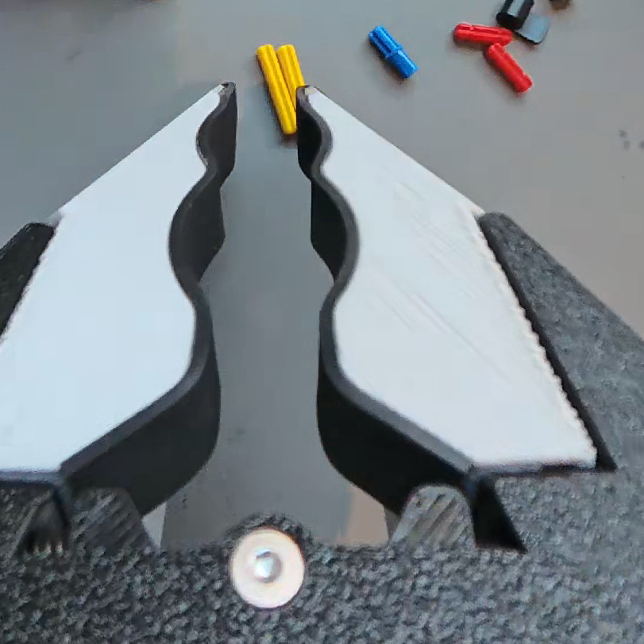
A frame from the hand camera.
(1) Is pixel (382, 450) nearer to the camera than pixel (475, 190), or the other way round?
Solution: pixel (382, 450)
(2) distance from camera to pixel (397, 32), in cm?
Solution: 16.0
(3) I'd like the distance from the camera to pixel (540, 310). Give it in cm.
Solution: 8.5
